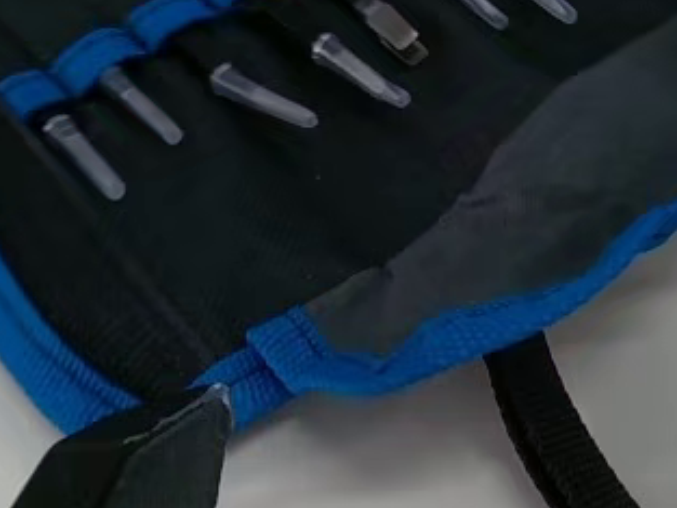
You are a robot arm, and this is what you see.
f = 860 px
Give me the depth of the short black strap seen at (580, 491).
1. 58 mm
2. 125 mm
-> 2
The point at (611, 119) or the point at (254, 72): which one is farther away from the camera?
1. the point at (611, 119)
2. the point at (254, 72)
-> 2
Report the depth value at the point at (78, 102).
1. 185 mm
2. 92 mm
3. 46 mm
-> 1
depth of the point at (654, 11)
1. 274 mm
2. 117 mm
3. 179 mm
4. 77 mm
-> 3
